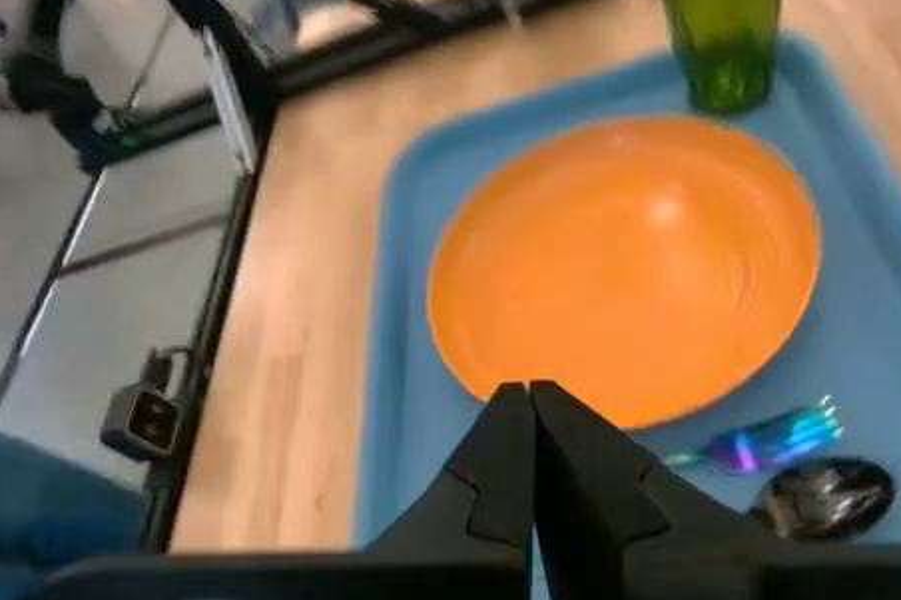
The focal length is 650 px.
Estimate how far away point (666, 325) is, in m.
0.40
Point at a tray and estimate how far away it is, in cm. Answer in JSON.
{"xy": [894, 347], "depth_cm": 34.6}
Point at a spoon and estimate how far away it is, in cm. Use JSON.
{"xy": [822, 503], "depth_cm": 30.5}
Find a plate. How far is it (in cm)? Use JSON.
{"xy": [626, 264], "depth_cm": 42.9}
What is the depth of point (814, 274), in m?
0.35
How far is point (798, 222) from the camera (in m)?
0.38
